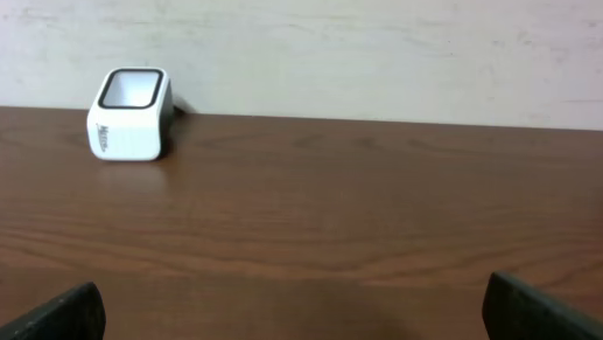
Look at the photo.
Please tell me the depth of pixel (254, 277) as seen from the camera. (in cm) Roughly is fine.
32 cm or so.
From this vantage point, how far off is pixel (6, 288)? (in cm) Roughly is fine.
29 cm.
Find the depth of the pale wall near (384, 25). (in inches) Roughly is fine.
It's roughly 22 in from the lens.
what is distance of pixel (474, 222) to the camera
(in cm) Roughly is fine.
Its depth is about 40 cm.
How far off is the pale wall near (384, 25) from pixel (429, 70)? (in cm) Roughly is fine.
Estimated: 10 cm.
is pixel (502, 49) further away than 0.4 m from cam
yes
